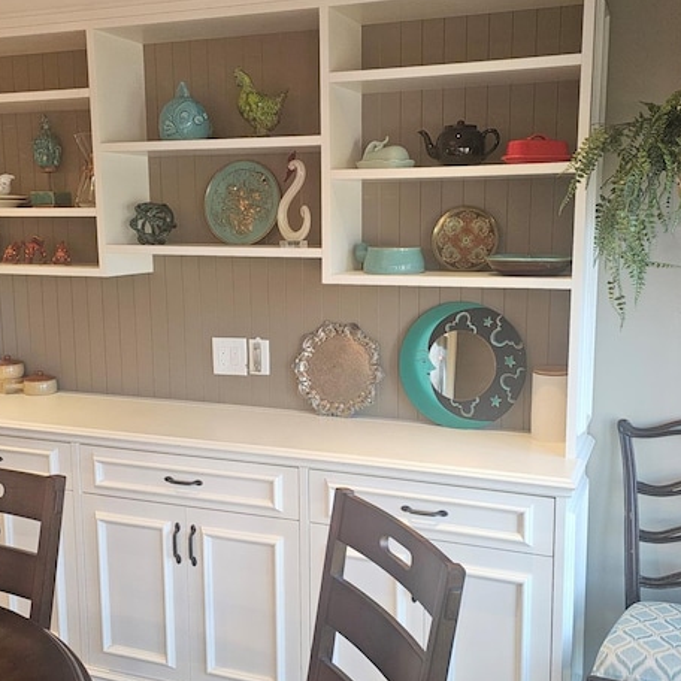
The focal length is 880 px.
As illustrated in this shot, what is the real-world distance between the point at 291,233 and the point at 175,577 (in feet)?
3.73

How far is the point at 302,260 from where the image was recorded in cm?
293

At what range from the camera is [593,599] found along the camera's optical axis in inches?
108

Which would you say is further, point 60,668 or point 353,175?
point 353,175

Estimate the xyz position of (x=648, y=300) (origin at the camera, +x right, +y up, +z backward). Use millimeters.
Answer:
(898, 115, -2571)

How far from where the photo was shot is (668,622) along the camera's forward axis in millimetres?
2282

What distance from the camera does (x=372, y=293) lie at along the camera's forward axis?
287cm

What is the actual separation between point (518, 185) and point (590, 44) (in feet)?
1.65

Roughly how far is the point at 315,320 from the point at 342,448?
1.85 ft

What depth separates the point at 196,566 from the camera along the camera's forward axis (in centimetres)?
269

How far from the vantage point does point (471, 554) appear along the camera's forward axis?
7.73 feet

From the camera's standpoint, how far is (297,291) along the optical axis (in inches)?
116

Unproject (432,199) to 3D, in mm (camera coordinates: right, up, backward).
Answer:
(287, 441, -2762)

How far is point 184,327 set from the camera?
3.13 meters

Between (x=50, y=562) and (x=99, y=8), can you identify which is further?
(x=99, y=8)

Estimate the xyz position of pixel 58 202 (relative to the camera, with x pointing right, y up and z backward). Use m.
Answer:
(-1.01, 0.50, -3.17)

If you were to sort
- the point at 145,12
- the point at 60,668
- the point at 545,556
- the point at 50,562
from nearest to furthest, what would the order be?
the point at 60,668, the point at 50,562, the point at 545,556, the point at 145,12

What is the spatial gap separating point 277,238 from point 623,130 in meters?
1.21

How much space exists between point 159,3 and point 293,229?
796 millimetres

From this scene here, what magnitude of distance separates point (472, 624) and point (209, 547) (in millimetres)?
819

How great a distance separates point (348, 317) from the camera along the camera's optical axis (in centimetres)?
291

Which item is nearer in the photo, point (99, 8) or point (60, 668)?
point (60, 668)

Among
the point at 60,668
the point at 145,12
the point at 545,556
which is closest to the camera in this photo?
the point at 60,668
